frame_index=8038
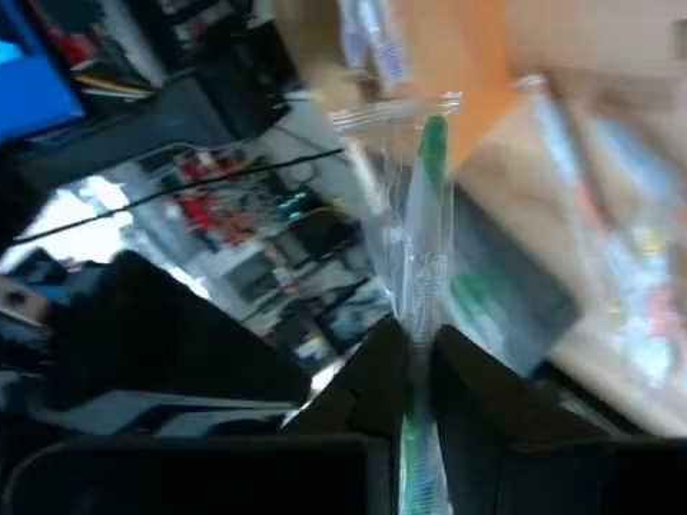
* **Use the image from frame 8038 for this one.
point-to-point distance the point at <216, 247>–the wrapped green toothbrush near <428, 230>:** 495.8 cm
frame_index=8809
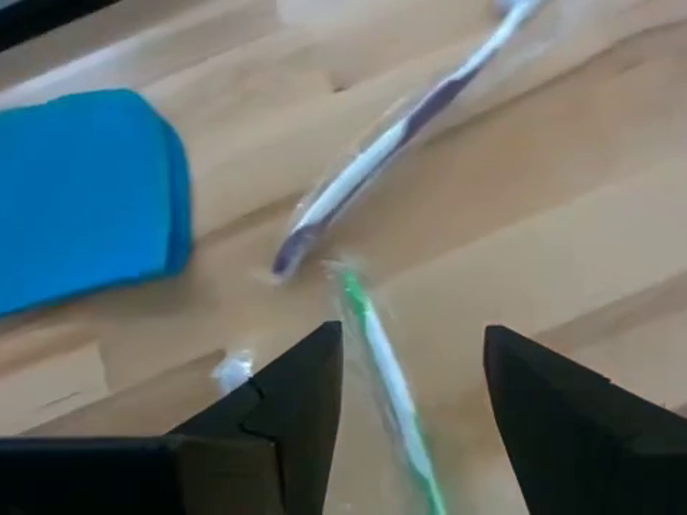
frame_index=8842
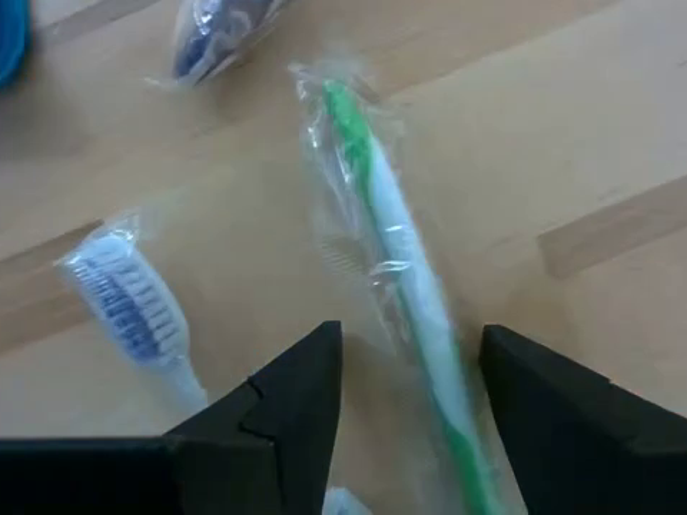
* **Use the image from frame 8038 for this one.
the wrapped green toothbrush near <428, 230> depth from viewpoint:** 10.4 cm
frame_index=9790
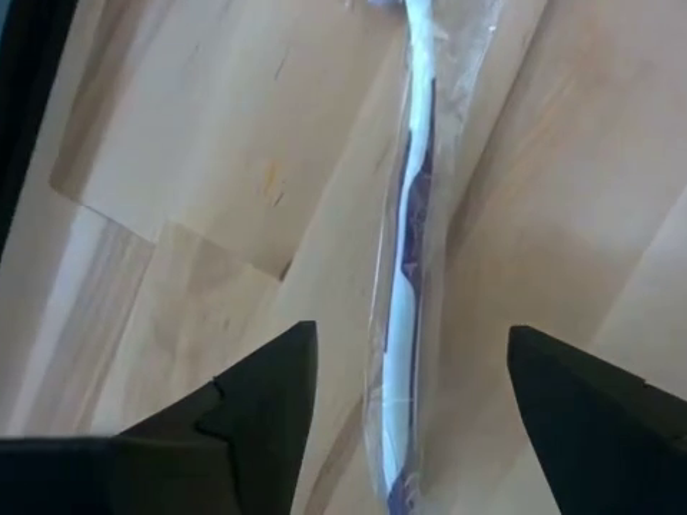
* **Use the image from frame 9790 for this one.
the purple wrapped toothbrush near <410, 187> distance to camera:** 12.5 cm
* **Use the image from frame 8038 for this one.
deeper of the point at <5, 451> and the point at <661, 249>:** the point at <661, 249>
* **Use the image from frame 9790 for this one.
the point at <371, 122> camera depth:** 13.2 cm
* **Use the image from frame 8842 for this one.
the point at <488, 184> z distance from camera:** 10.4 cm
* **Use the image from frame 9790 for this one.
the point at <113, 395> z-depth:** 16.6 cm
